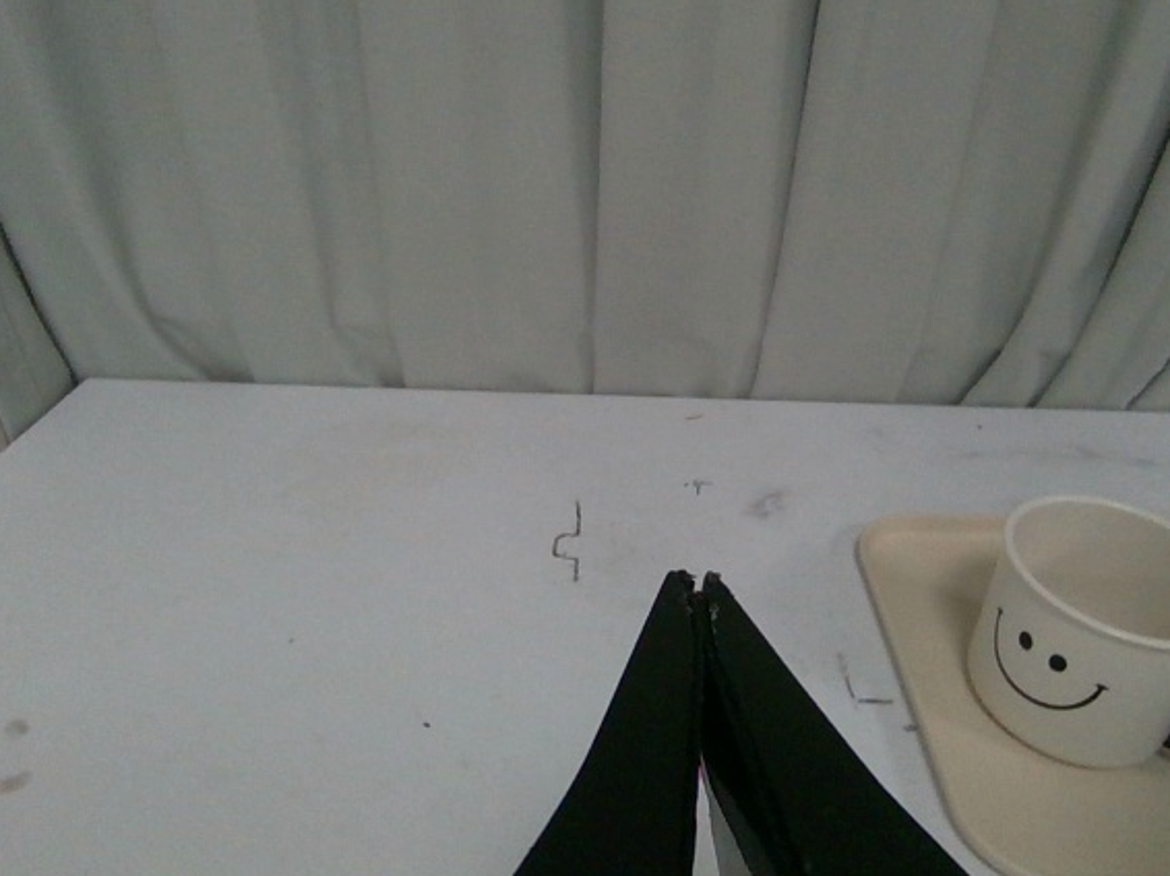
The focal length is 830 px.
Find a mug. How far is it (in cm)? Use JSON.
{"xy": [1131, 651], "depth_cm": 30.6}
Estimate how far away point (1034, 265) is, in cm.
53.6
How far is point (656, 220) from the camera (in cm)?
51.4
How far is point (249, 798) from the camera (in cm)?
34.1
